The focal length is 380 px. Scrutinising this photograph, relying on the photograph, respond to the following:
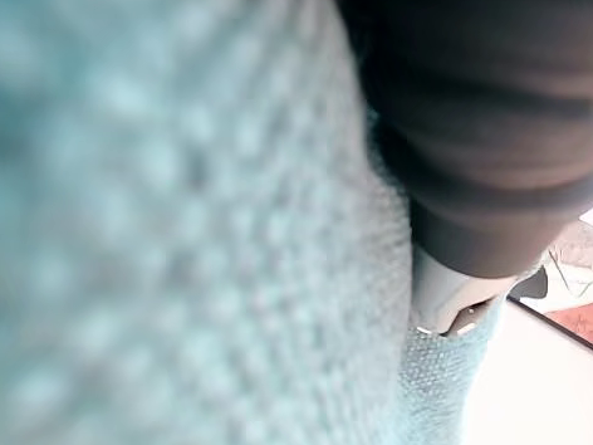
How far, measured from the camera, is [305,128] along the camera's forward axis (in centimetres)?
6.2

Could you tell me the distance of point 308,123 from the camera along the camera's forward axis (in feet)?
0.20

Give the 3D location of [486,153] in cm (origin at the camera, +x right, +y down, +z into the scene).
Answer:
(3.1, -1.1, 6.0)

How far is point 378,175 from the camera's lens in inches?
2.91

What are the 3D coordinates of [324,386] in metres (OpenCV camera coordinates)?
(0.005, 0.031, 0.070)

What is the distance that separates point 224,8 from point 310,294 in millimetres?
53

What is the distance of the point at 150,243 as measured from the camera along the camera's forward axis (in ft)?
0.17

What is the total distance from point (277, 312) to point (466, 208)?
1.55 inches

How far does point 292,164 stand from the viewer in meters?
0.06

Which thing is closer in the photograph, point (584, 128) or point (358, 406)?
point (584, 128)

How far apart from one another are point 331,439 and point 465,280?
45 mm

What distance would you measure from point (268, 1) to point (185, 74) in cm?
2.2

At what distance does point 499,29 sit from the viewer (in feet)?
0.17

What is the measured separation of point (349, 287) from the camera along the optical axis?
72mm

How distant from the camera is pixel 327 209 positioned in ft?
0.22

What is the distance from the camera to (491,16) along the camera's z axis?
51mm

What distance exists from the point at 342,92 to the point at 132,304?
0.148 feet

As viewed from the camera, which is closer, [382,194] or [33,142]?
[33,142]

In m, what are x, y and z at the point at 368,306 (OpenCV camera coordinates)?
(0.015, 0.017, 0.077)

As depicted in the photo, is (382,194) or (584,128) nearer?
(584,128)
